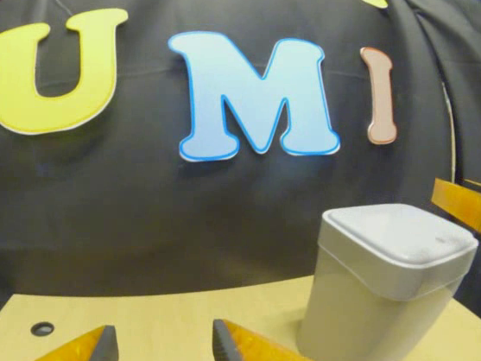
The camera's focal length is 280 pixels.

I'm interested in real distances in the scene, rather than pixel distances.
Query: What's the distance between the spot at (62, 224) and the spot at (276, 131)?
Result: 48.4 cm.
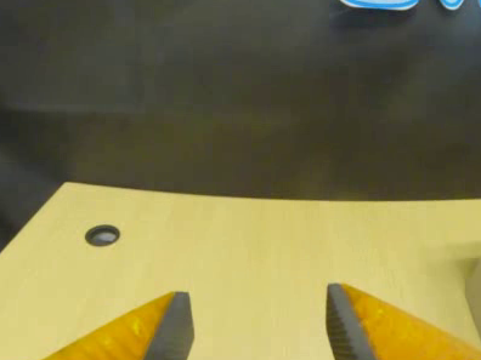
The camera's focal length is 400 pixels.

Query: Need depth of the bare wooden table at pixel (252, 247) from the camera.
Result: 53.9 cm.
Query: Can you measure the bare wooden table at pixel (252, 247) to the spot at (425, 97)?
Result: 34.8 cm.
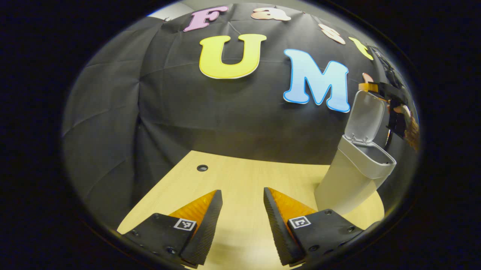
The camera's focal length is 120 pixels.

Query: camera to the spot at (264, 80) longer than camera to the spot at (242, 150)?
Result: No.
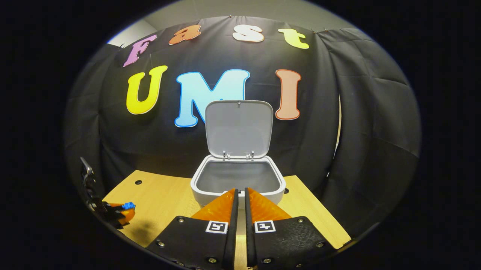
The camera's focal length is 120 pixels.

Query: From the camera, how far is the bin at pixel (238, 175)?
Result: 41.9 cm.
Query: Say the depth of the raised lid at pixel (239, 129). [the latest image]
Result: 35.1 cm.
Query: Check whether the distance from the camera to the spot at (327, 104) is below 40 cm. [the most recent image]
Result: No.
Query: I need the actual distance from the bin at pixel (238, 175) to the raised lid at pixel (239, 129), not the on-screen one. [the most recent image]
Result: 19.5 cm.
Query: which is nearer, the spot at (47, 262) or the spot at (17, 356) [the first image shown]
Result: The spot at (17, 356).
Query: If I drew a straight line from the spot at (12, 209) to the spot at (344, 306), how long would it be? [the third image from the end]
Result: 81.2 cm.
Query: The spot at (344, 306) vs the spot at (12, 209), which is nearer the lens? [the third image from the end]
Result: The spot at (344, 306).
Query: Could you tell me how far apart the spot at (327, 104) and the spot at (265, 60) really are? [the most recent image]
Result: 43.5 cm.
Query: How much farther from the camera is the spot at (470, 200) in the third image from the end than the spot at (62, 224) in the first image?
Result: 12.7 cm.
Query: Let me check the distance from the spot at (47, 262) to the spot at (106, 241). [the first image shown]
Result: 16.0 cm.
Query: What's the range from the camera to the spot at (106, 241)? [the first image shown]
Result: 50.1 cm.
